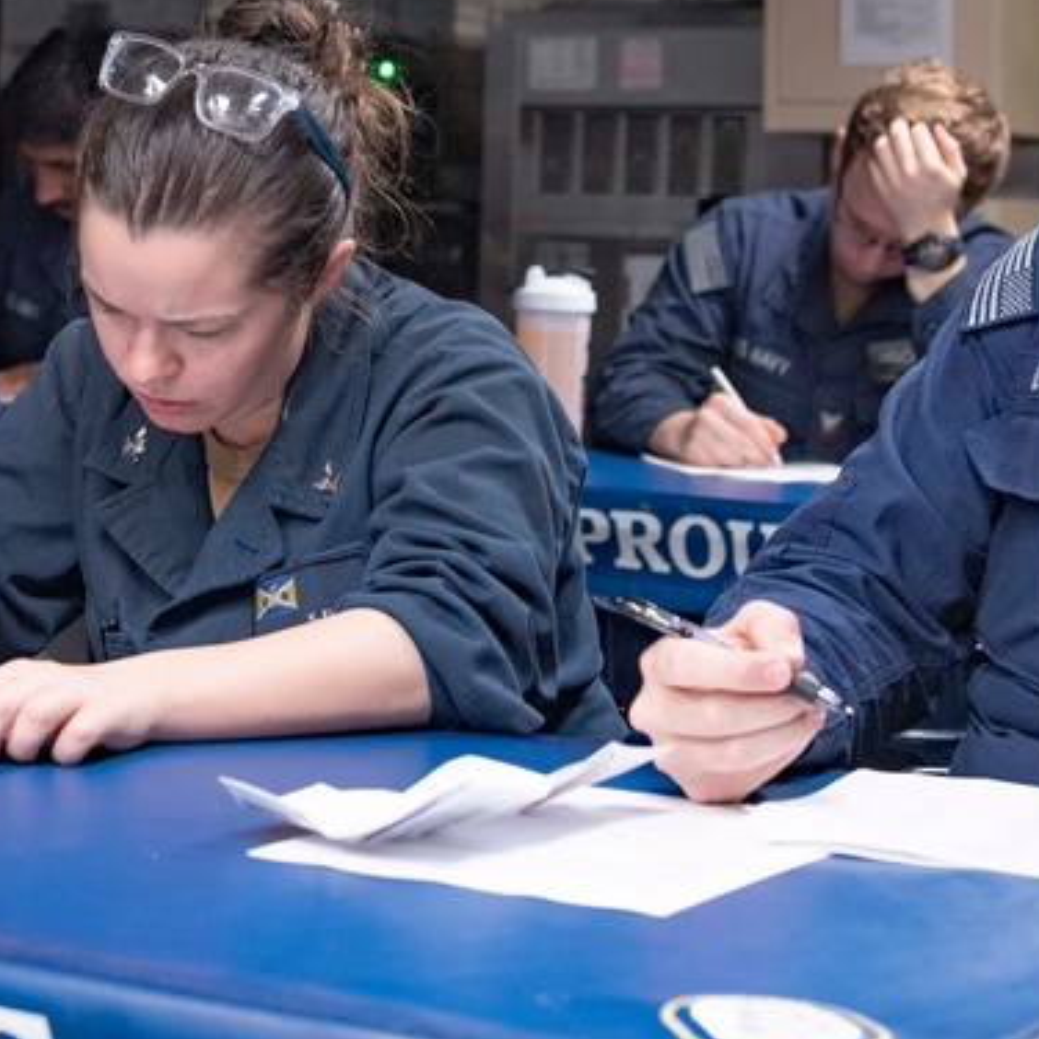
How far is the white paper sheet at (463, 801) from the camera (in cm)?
159.8
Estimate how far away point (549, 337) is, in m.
4.31
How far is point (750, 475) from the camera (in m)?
4.53
